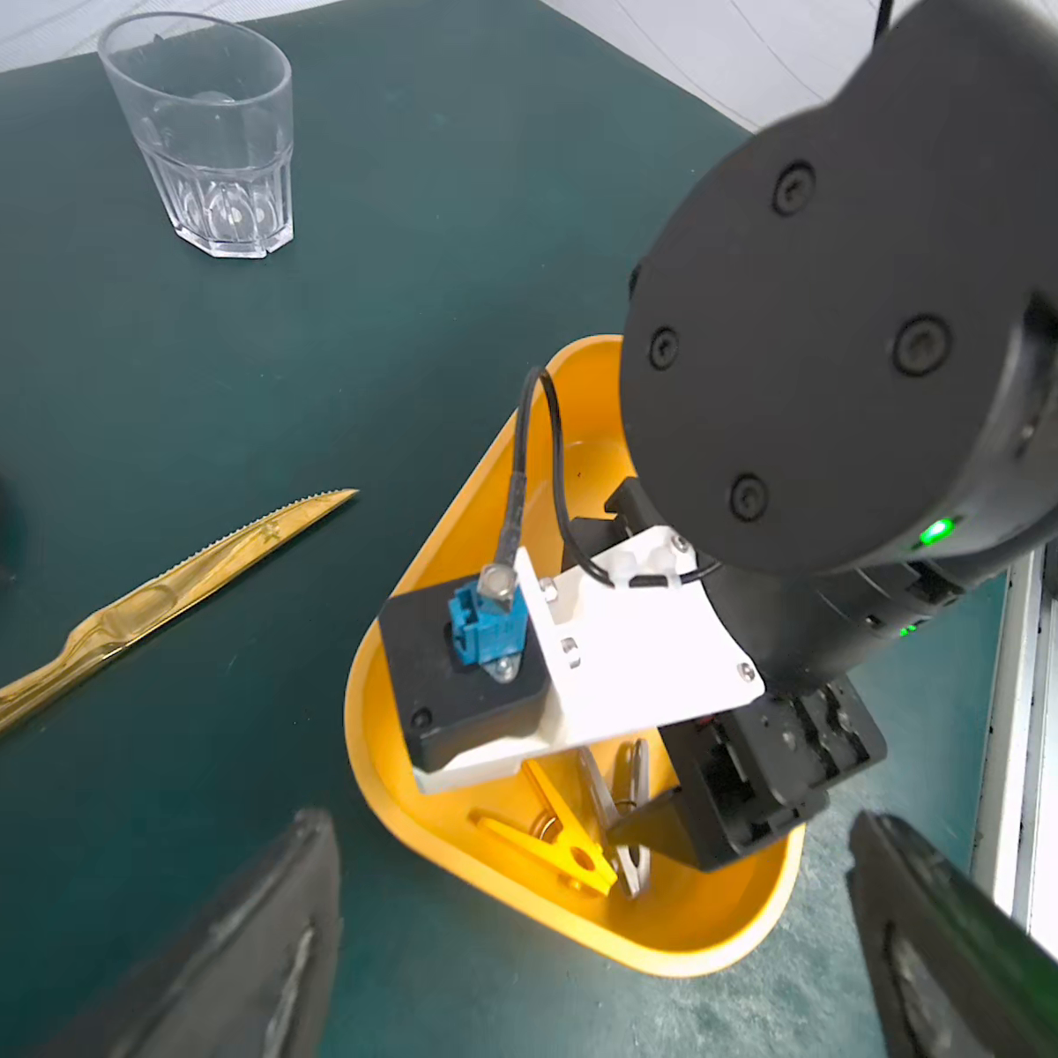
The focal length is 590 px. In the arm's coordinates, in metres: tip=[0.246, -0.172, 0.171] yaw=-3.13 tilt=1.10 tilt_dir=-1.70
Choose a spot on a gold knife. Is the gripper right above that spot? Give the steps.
Gold knife: at (78, 645)
Where the gripper would land: (493, 914)
Error right in the image ≈ -0.165 m
Error up in the image ≈ 0.079 m
Image right, in the arm's axes = (cos(yaw), sin(yaw)) = (cos(-3.13), sin(-3.13)) = (-1.000, -0.012)
Image up, in the arm's axes = (-sin(yaw), cos(yaw)) = (0.012, -1.000)
Move = error right × image right + error up × image up = -0.165 × (-1.000, -0.012) + 0.079 × (0.012, -1.000) = (0.166, -0.077) m
Target = tip + move = (0.246, -0.172) + (0.166, -0.077) = (0.412, -0.249) m
Distance to move = √(0.166² + (-0.077)²) = 0.183 m
Lined up (within 0.02 m)? 0.183 ≥ 0.02, so no
